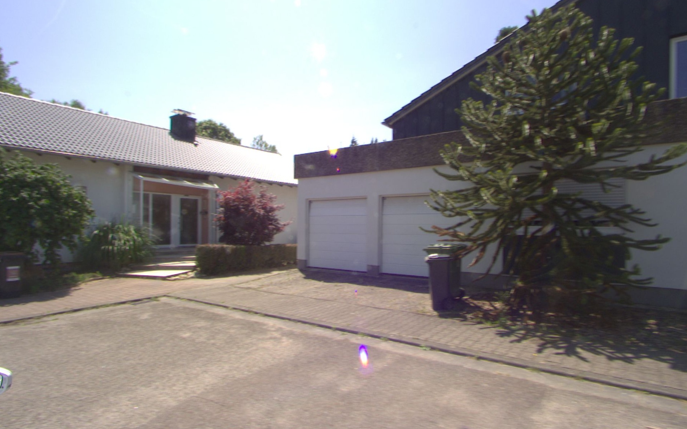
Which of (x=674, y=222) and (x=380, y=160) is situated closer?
(x=674, y=222)

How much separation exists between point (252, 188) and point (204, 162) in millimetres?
3206

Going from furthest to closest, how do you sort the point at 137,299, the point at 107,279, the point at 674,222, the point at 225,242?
the point at 225,242, the point at 107,279, the point at 137,299, the point at 674,222

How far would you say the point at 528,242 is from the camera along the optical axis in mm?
6954

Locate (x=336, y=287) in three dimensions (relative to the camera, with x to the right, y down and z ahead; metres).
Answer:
(-0.18, 1.69, 8.90)

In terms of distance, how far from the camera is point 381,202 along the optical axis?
1051 centimetres

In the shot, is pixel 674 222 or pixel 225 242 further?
pixel 225 242

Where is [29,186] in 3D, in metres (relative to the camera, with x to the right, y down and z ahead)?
(-7.06, -0.59, 8.44)

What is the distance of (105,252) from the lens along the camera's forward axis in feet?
37.5

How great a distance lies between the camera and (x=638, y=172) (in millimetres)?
6958

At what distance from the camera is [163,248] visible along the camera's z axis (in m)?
14.6

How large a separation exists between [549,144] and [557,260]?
2127 mm

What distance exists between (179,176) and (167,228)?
359cm

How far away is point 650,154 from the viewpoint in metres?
6.94

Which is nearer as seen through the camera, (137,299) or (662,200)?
(662,200)

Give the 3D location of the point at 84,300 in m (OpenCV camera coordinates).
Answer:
(-5.33, 1.70, 7.66)

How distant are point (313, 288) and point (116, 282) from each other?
537cm

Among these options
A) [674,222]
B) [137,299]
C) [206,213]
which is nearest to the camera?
[674,222]

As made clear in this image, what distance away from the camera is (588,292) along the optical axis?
5.47 m

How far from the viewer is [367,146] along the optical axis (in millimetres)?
10534

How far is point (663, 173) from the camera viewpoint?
567 centimetres

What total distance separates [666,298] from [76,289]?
12.3 metres

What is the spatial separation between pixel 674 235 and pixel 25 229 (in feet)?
42.3
